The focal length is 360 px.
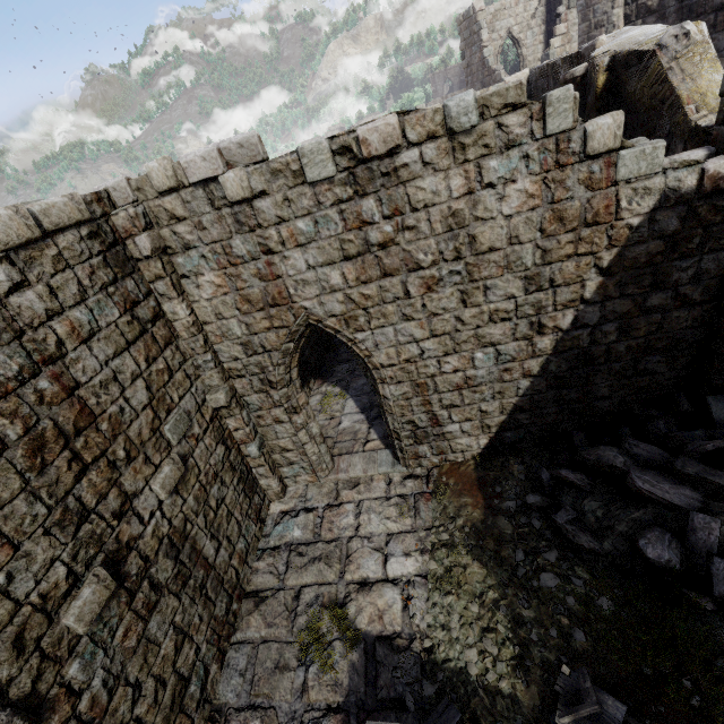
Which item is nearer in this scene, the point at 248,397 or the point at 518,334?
the point at 518,334

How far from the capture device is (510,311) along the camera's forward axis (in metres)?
5.99

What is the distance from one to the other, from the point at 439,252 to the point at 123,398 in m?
5.07

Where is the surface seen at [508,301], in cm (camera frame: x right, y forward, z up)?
(239, 589, 99)

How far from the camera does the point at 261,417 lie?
7613 mm

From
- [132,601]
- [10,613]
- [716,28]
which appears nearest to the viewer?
[10,613]

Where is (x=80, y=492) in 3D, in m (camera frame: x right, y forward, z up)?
(-3.37, 4.34, -1.57)

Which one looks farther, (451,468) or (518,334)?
(451,468)

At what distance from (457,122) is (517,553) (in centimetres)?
651

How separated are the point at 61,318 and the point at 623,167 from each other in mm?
7427

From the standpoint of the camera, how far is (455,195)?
5148mm

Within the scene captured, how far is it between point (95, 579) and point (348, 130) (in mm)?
6393

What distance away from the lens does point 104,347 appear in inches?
195

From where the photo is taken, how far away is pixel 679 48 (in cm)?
614

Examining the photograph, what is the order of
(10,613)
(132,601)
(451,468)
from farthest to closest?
(451,468), (132,601), (10,613)

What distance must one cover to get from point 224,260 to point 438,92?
7902 centimetres

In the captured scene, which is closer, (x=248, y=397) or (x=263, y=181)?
(x=263, y=181)

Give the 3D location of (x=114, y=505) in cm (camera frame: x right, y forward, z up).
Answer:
(-323, 473, -187)

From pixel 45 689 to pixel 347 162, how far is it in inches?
272

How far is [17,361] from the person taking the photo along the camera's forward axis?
154 inches

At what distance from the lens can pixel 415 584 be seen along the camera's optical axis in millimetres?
6168

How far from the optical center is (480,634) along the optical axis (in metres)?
5.30

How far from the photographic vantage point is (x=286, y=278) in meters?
5.98
